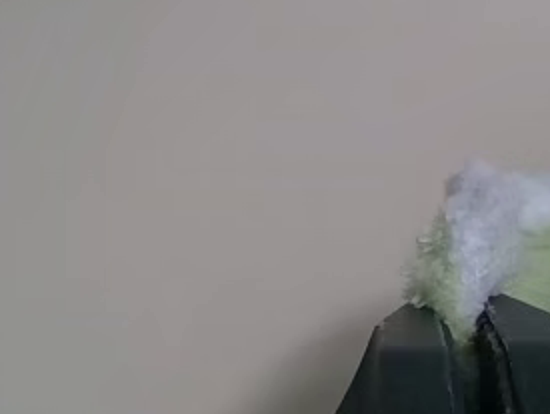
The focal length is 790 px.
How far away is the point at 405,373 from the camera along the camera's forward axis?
73 millimetres

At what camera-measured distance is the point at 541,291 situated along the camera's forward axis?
0.109 metres

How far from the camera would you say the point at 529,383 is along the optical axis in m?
0.069

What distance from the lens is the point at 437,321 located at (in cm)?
8.3

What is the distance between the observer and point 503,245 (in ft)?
0.346

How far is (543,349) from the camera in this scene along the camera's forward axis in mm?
73

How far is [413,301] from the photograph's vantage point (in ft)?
0.297

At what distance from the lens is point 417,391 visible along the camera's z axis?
0.070 meters

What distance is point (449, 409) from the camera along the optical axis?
0.222 feet
